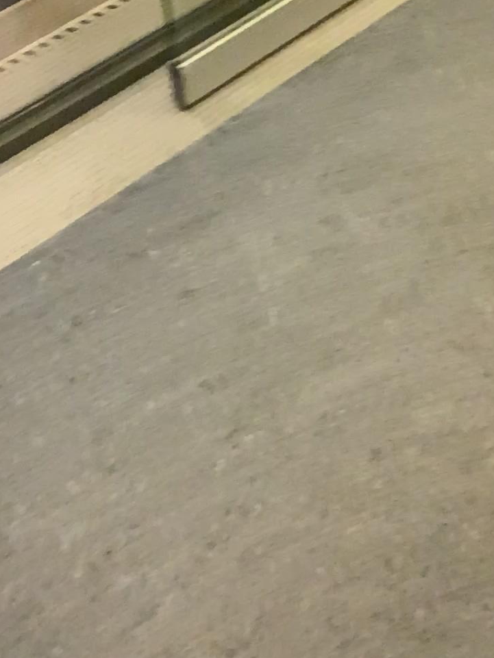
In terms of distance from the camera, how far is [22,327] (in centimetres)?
190

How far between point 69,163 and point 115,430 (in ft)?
2.36

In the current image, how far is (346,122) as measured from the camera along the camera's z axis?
2246 mm

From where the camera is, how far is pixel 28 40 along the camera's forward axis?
103 inches

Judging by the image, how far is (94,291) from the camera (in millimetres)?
1947

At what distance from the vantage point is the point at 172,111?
2309 millimetres

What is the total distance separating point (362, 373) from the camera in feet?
5.80

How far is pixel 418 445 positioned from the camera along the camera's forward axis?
5.45ft

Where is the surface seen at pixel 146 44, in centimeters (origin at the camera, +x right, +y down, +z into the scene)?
(-24, -67, 251)

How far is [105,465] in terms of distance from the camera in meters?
1.68

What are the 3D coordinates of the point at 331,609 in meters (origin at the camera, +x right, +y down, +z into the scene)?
(0.11, 0.37, 1.49)

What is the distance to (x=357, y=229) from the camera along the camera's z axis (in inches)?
79.1

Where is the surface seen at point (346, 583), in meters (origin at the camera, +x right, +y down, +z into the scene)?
(0.14, 0.35, 1.51)
